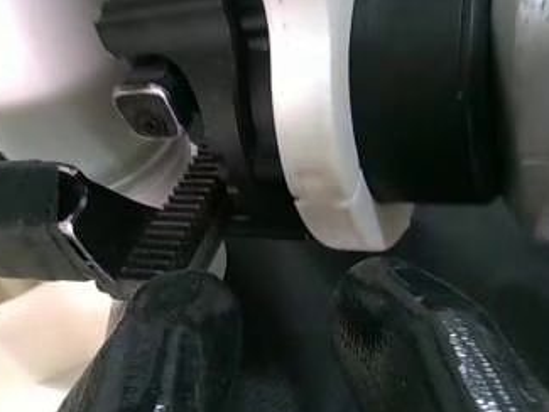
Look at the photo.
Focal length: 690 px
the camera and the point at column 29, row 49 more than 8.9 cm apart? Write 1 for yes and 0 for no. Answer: 1
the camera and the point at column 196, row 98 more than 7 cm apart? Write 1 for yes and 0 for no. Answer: 1
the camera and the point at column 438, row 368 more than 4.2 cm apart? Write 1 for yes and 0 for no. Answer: 1
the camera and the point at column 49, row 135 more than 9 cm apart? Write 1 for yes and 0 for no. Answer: 1
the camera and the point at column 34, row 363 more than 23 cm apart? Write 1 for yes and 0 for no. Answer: 0
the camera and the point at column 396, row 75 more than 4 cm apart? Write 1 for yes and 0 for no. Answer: 1
